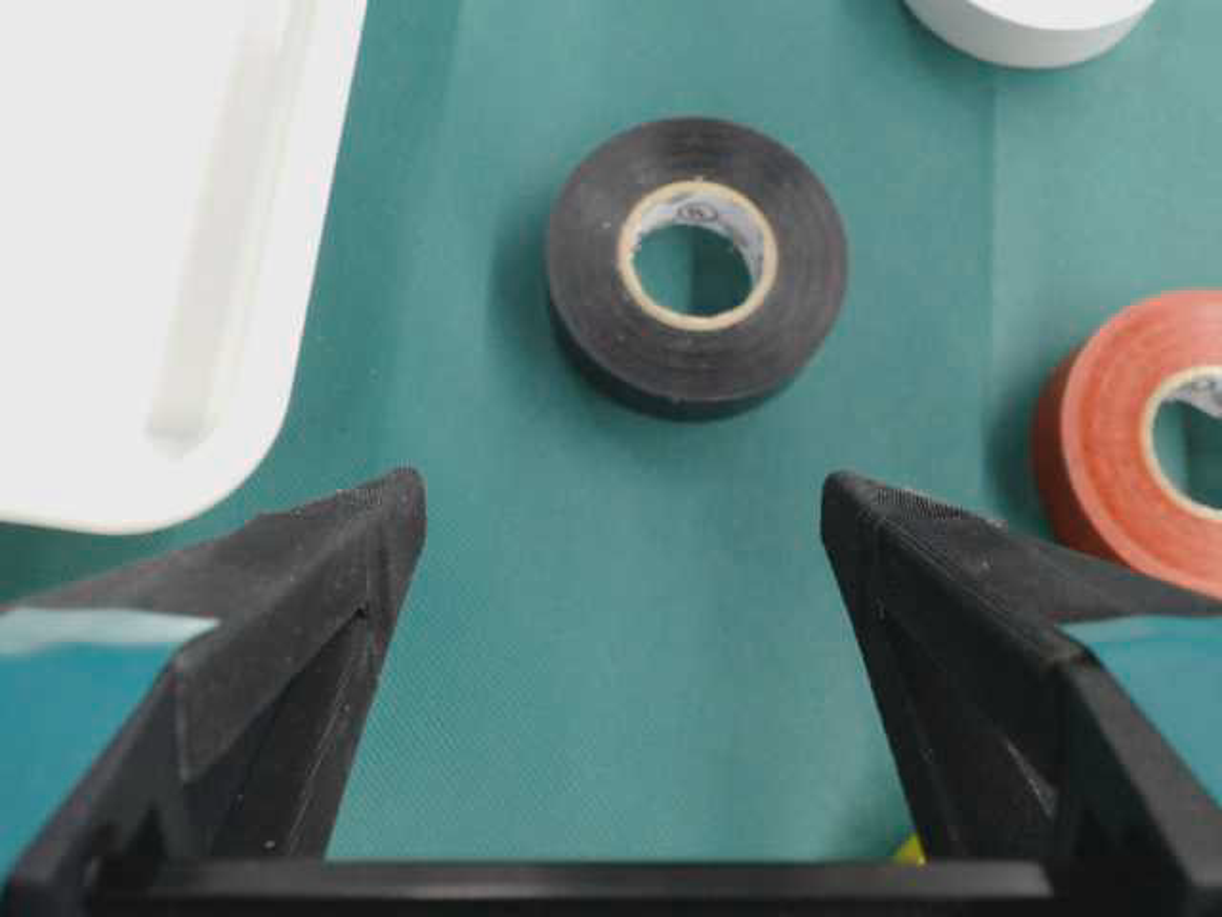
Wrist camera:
**Question:** How far should the jaws open to grab the black tape roll @ 707,172?
A. 96 mm B. 68 mm C. 134 mm D. 188 mm
**Answer:** B

